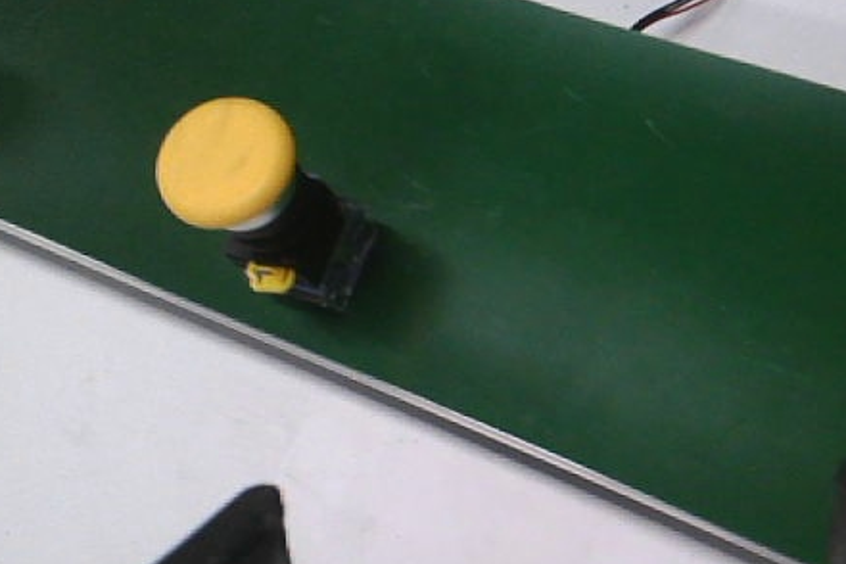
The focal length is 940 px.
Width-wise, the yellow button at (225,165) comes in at 4 cm.
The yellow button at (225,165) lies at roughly 25 cm from the camera.
